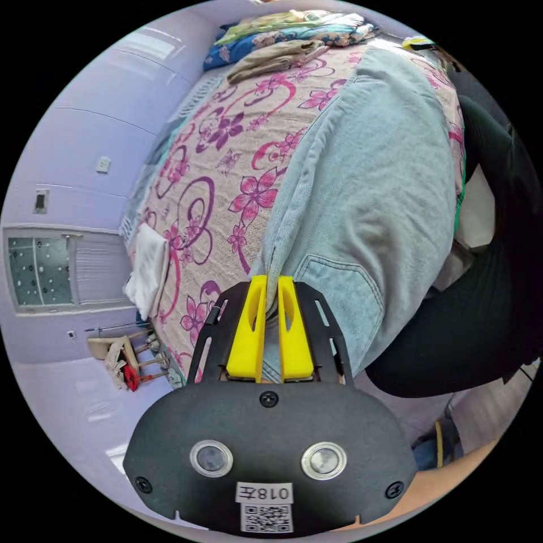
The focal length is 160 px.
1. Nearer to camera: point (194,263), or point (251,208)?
Point (251,208).
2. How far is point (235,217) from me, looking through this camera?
Approximately 44.5cm.
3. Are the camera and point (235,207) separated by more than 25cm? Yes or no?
Yes.
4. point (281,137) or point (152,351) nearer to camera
Point (281,137).
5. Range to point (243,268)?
Approximately 42.7cm.
